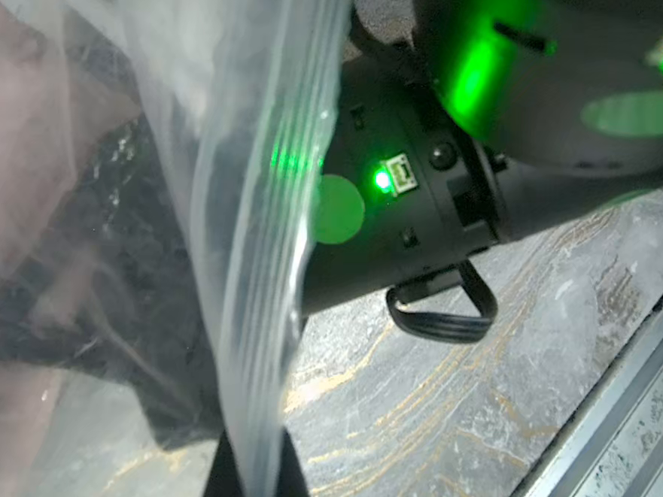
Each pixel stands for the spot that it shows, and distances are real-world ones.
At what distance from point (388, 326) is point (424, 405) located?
3.5cm

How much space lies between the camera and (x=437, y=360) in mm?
239

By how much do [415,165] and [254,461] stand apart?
0.067m

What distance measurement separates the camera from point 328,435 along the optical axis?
216mm

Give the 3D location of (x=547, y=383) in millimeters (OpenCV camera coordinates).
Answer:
(98, 56, 263)

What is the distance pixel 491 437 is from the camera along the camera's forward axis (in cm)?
24.9

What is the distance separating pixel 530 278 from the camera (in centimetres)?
26.3

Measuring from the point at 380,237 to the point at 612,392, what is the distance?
0.211 meters

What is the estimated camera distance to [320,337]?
0.706 feet

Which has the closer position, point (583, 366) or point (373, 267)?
point (373, 267)

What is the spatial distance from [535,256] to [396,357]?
8.8 centimetres

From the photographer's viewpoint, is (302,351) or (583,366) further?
(583,366)

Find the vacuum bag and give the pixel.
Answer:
[250,75]

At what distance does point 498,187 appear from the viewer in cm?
11.7

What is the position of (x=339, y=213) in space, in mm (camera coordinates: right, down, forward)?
(1, -8, 118)

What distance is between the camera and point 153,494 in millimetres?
186

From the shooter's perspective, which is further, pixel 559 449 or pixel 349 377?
pixel 559 449

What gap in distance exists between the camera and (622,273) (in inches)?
11.31
